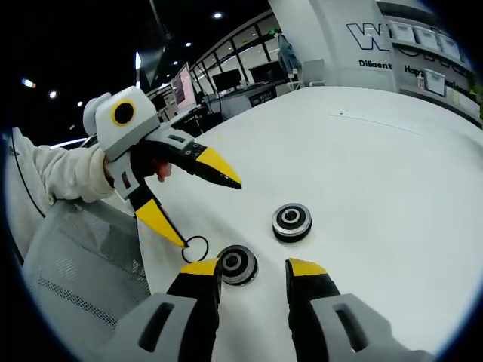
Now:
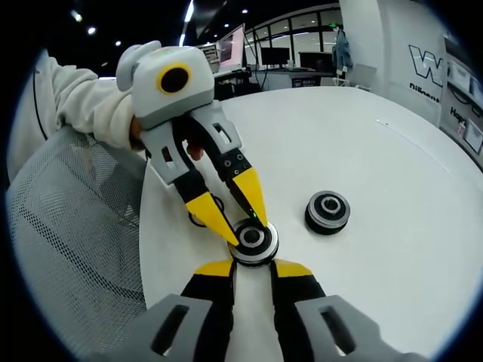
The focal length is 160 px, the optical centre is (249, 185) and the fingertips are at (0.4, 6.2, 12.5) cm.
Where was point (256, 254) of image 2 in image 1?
[237, 273]
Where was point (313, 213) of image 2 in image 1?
[277, 228]
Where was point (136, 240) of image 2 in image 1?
[148, 287]
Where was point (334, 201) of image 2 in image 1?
[293, 212]
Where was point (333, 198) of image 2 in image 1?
[291, 209]
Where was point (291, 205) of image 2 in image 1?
[261, 225]
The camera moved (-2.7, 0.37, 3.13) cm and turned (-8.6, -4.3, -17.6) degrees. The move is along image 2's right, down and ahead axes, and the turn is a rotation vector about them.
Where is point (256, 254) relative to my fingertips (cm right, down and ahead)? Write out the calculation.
In image 1: (237, 273)
Lens distortion: too large to triangulate
Depth ≈ 11.3 cm
Right of the camera ≈ 0.5 cm
Down from the camera ≈ 5.3 cm
Offset = (right, down, depth) - fingertips = (0.5, 5.3, 11.3) - (0.4, 6.2, 12.5) = (0.1, -0.9, -1.2) cm
Between the fingers? yes
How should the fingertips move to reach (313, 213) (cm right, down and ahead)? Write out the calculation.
In image 1: (277, 228)
Lens distortion: too large to triangulate
Depth ≈ 13.1 cm
Right of the camera ≈ 5.7 cm
Down from the camera ≈ 2.5 cm
Offset = (right, down, depth) - fingertips = (5.7, 2.5, 13.1) - (0.4, 6.2, 12.5) = (5.3, -3.7, 0.6) cm
Between the fingers? no
